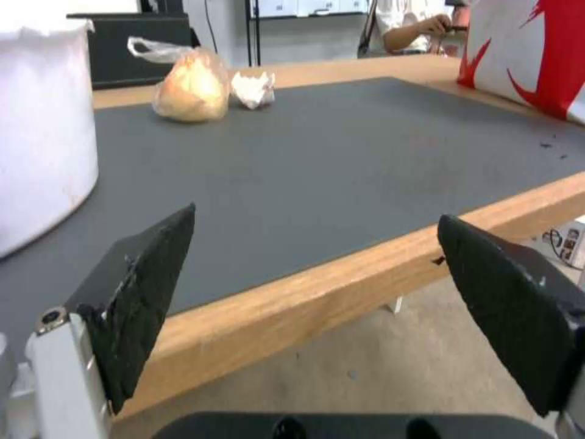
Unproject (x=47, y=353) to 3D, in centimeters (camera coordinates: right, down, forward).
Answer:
(-5.2, 2.1, 6.2)

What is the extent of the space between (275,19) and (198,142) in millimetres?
2729

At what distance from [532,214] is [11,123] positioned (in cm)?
34.1

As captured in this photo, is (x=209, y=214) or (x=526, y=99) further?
(x=526, y=99)

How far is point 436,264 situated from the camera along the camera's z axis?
0.195m

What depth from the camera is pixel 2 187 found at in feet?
0.517

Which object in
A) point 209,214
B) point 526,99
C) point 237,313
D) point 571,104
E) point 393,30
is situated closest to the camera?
point 237,313

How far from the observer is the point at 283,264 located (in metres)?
0.176

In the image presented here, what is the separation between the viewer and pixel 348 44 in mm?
3292

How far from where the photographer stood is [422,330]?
117.5 cm

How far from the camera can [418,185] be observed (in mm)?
249

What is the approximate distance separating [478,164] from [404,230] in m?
0.134

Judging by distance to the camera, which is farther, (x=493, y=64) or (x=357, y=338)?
(x=357, y=338)

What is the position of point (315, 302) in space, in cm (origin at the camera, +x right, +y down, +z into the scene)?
(1.3, 3.3, 16.1)

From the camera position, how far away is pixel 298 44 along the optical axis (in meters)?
3.055

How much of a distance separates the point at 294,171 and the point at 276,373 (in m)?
0.898

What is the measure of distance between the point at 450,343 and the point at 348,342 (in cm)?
39.2

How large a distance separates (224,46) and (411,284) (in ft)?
9.804

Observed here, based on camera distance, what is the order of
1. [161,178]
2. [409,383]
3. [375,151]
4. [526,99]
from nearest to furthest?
[161,178], [375,151], [526,99], [409,383]

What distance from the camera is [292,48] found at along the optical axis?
3.049m

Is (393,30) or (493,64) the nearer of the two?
(493,64)

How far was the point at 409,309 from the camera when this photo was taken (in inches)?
49.59

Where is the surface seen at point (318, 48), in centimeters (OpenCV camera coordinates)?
(28.5, -138.9, 317.0)
